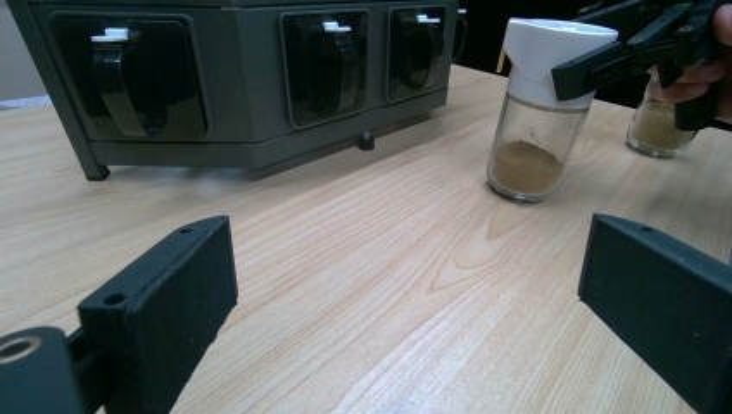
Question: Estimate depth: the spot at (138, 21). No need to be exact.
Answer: Depth: 9 inches.

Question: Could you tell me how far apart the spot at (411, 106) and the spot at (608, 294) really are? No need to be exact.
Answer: They're about 13 inches apart.

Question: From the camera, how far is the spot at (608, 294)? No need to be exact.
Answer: The camera is 4 inches from the spot at (608, 294).

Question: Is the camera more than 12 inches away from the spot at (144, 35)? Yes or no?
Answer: no

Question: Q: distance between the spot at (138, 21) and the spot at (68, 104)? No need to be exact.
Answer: My estimate is 3 inches.

